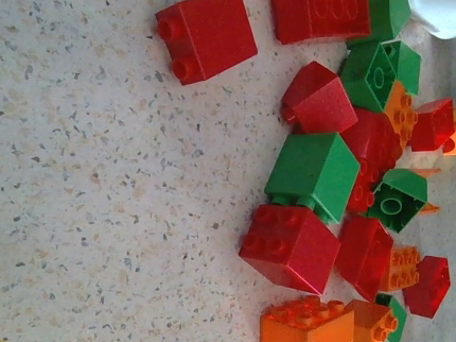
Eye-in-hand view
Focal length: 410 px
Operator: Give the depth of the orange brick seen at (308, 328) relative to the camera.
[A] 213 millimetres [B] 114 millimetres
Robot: [A]
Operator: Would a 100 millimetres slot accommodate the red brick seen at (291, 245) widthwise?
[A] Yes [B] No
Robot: [A]
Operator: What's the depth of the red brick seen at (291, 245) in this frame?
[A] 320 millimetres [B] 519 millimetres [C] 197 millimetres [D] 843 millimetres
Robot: [C]
